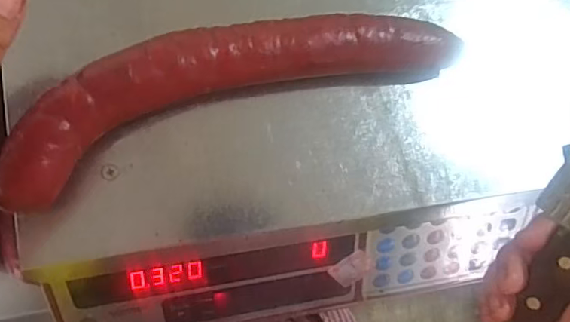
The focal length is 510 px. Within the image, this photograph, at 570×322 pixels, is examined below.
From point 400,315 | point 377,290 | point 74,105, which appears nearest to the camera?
point 74,105

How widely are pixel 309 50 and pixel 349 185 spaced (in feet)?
0.288

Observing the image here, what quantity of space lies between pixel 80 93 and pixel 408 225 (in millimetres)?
233

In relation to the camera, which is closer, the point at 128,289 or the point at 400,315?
the point at 128,289

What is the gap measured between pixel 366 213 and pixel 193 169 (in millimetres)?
112

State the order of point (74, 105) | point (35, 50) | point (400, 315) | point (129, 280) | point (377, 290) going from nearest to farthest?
1. point (74, 105)
2. point (35, 50)
3. point (129, 280)
4. point (377, 290)
5. point (400, 315)

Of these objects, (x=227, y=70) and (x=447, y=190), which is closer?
(x=227, y=70)

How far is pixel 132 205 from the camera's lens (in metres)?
0.303

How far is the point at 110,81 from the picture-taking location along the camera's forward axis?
0.275 m

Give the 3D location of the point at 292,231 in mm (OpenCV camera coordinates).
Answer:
(5, 43, 317)

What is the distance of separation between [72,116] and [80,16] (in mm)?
79

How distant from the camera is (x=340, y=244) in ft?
1.178

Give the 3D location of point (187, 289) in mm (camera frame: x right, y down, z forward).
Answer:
(-67, 88, 350)

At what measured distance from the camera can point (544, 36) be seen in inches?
22.21

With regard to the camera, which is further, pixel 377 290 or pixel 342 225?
pixel 377 290

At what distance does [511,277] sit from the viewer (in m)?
0.281

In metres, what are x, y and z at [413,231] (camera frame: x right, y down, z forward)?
(0.091, 0.051, 0.367)

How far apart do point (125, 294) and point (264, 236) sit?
0.352 feet

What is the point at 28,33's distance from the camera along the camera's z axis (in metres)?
0.305

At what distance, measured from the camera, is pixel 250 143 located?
31.5 centimetres

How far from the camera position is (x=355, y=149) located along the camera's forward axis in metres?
0.326

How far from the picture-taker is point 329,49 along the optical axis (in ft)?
0.972

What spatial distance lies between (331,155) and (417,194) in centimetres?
6.1
